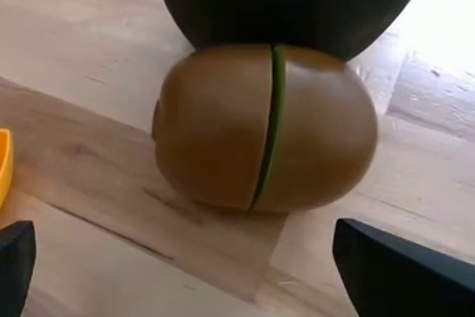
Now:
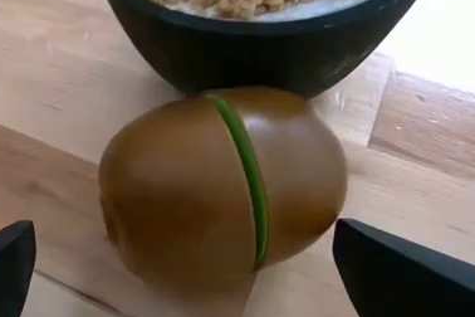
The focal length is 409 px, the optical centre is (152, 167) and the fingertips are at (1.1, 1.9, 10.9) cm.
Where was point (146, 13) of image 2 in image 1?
out of view
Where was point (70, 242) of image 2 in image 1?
[112, 194]
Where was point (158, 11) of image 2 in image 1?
out of view
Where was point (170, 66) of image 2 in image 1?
[210, 31]
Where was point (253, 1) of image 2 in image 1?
out of view
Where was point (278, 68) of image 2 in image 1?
[307, 30]
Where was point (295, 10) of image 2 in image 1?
out of view
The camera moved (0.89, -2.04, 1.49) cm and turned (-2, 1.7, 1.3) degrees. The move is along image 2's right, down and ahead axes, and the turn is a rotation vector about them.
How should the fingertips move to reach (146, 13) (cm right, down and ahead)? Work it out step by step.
In image 1: out of view, so can't triangulate
Depth by eye ≈ 10.4 cm
Right of the camera = (x − centre x) × depth / focal length = (146 − 152) × 10.4 / 409 = -0.2 cm
Down from the camera = (y − centre y) × depth / focal length = (13 − 167) × 10.4 / 409 = -3.9 cm
From the fingertips = (right, down, depth) − fingertips = (-0.2, -3.9, 10.4) − (1.1, 1.9, 10.9) = (-1.3, -5.8, -0.5) cm
Between the fingers? no
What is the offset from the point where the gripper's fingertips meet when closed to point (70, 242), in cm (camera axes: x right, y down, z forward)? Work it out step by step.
In image 1: (112, 194)
Lens distortion: small
Without the rotation = (112, 194) rotated by (2, -1.7, -1.3) degrees = (100, 181)
Disparity in y = 181 − 242 = -61 px
Pixels from centre = 181 − 167 = 14 px
Depth = (focal length × move down − pixels from centre × move ahead) / disparity = (409 × (-2.04) − 14 × 1.49) / (-61) = (-834.36 − 20.86) / (-61) = -855.22 / (-61) = 14.0 cm
Right of the camera = (x − centre x) × depth / focal length = (70 − 152) × 14.0 / 409 = -2.8 cm
Down from the camera = (y − centre y) × depth / focal length = (242 − 167) × 14.0 / 409 = 2.6 cm
From the fingertips = (right, down, depth) − fingertips = (-2.8, 2.6, 14.0) − (1.1, 1.9, 10.9) = (-3.9, 0.7, 3.1) cm
Between the fingers? no
